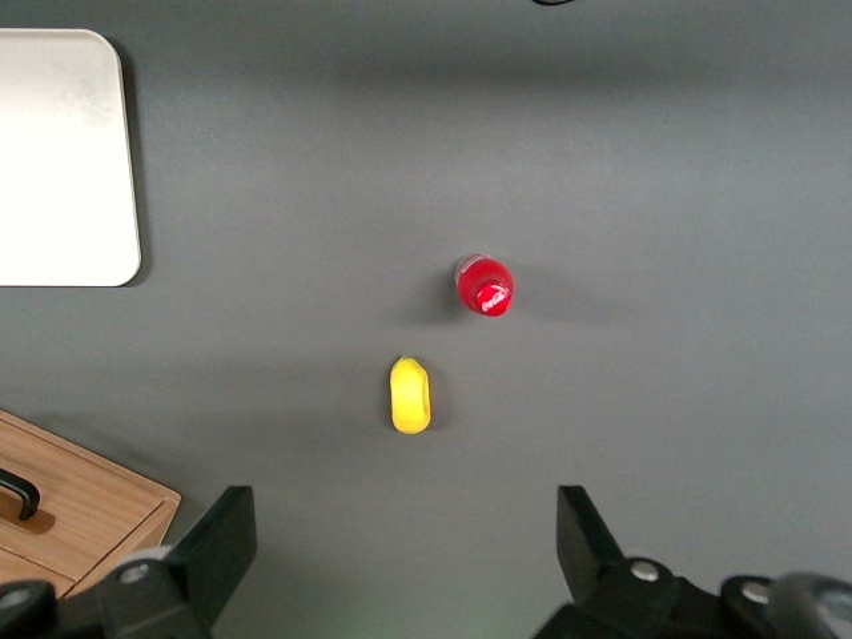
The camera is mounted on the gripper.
the bottle @ (483, 280) offset from gripper (L/R) (millimeters; positive means right):
51
the bottle @ (483, 280) offset from the jaw tips along pointing direction (millimeters):
278
wrist frame vert delta from the gripper's centerline to the bottle @ (483, 280) (millimeters; use signs: + is up):
51
